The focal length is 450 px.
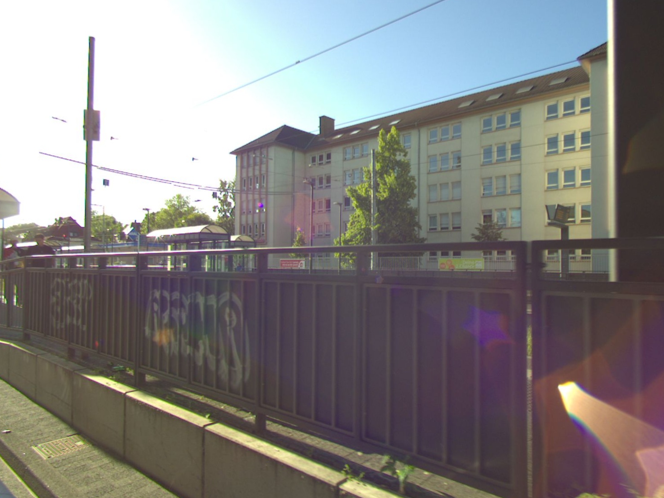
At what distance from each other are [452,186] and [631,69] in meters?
49.3

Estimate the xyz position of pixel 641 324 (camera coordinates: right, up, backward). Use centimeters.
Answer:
(614, -146, -885)

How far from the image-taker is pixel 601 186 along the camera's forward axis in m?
34.1

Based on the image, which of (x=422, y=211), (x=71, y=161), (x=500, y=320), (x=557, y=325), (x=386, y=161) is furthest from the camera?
(x=422, y=211)

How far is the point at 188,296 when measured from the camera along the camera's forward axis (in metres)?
20.4

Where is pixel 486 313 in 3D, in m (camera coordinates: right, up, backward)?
(3.79, -1.53, -11.02)

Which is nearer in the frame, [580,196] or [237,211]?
[580,196]

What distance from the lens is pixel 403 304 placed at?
41.5 feet

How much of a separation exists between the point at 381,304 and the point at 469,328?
375 cm

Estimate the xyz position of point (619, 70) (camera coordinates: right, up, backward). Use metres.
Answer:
(0.98, 0.59, -1.53)

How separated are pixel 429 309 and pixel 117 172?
20.8 m

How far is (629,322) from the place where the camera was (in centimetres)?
900

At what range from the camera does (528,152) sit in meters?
43.4

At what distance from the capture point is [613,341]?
25.8ft

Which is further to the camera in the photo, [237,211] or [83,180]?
[237,211]

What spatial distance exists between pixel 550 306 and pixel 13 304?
15336 millimetres

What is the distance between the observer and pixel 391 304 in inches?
509

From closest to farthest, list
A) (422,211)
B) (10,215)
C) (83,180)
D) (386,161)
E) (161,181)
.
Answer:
(83,180), (10,215), (161,181), (386,161), (422,211)

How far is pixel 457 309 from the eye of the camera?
454 inches

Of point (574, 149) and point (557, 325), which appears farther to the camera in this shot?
point (574, 149)

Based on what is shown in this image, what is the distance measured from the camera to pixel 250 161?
63.9m

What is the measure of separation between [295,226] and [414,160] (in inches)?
764

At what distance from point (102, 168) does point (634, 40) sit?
26446 millimetres
